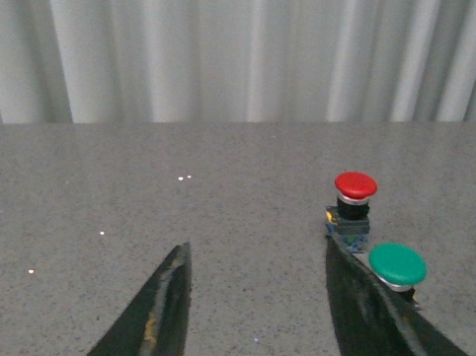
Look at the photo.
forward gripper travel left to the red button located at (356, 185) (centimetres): 23
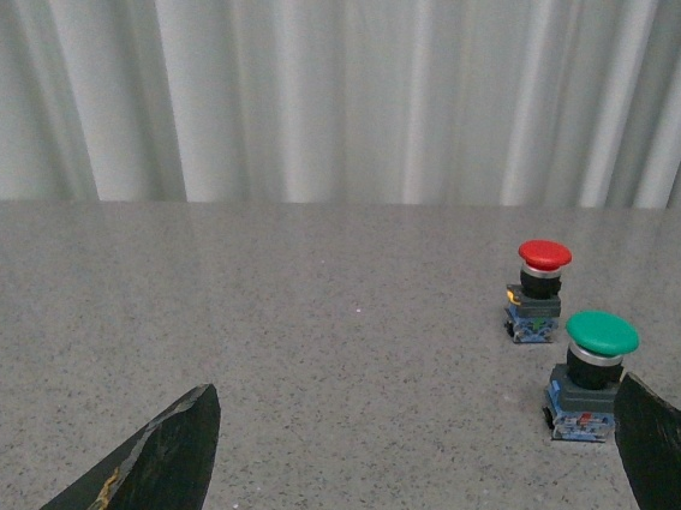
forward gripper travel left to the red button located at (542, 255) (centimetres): 24
